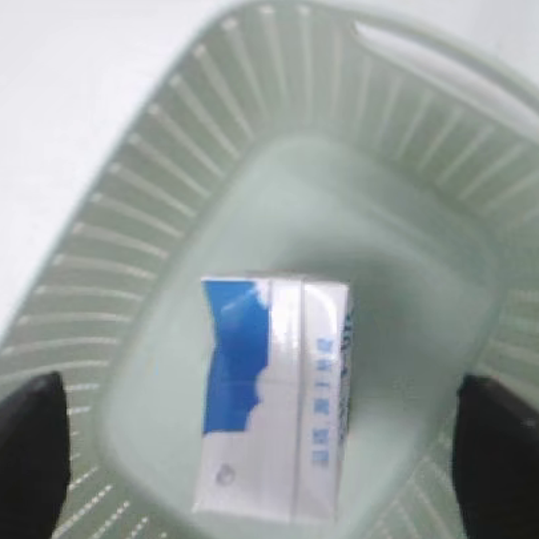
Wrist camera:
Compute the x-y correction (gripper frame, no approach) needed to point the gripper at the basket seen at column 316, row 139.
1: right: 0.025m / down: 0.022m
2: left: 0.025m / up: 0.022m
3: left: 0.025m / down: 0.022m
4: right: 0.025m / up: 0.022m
4
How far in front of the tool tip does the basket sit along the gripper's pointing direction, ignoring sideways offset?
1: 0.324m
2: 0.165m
2
